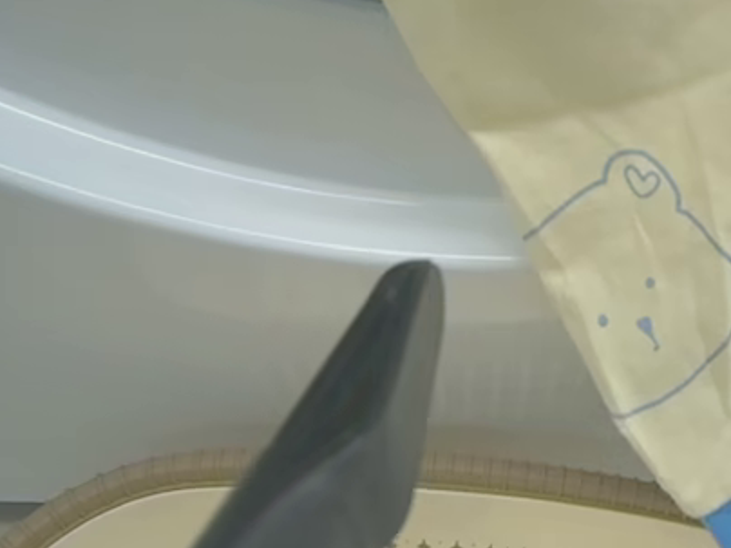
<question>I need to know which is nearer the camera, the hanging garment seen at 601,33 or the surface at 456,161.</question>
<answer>The hanging garment seen at 601,33</answer>
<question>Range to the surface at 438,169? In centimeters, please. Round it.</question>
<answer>24 cm</answer>
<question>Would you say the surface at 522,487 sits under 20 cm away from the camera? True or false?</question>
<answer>False</answer>
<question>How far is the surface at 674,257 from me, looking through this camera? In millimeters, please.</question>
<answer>204 mm</answer>
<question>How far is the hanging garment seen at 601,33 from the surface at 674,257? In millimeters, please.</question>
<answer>59 mm</answer>
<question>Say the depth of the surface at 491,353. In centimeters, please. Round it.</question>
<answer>29 cm</answer>
